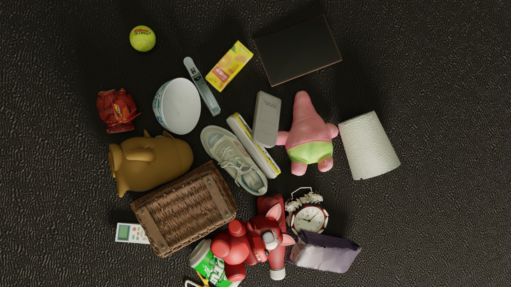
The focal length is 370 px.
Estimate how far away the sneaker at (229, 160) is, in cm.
98.2
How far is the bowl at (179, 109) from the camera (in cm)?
94.9
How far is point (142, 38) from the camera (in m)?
0.91
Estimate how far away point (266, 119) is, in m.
0.98
